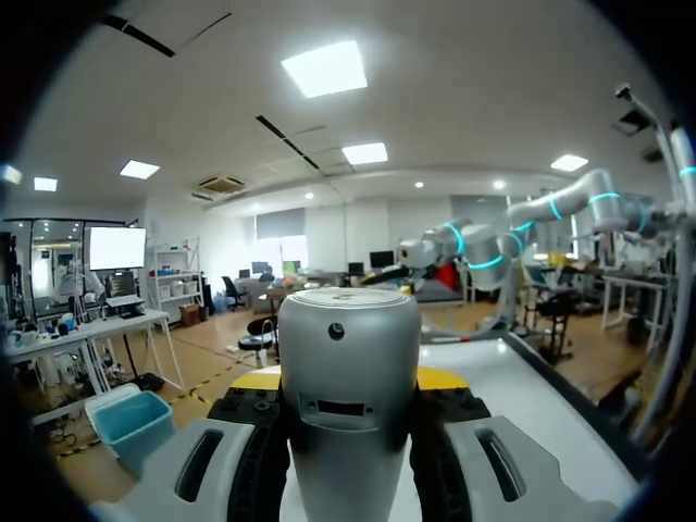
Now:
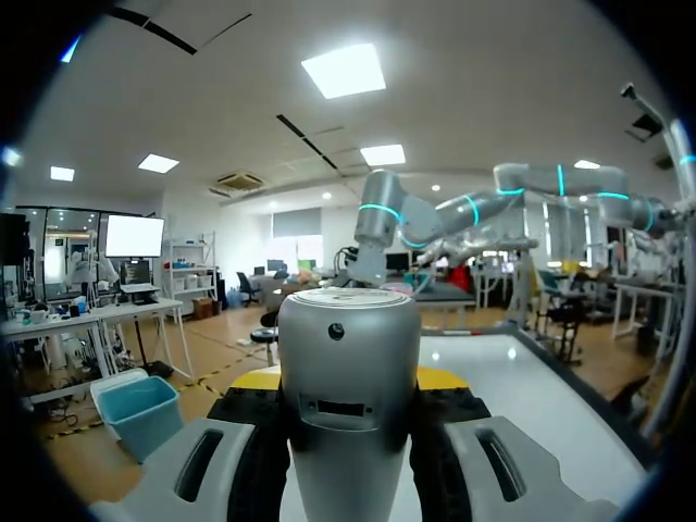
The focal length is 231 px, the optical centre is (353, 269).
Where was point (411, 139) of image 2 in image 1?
[393, 138]
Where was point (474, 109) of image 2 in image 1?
[458, 105]
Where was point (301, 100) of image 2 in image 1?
[282, 101]
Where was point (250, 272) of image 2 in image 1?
[235, 275]
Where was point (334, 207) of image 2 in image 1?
[317, 207]
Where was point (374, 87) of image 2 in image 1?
[356, 86]
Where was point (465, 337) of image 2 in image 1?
[455, 343]
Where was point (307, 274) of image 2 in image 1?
[291, 278]
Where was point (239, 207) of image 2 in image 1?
[222, 210]
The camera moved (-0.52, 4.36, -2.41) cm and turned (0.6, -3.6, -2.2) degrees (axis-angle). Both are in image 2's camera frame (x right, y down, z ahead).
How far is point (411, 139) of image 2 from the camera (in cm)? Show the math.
Same point in image 1: (393, 138)
Lens distortion: too large to triangulate
Estimated depth: about 266.6 cm
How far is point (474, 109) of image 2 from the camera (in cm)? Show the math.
Same point in image 1: (458, 105)
Lens distortion: too large to triangulate
Estimated depth: about 178.5 cm
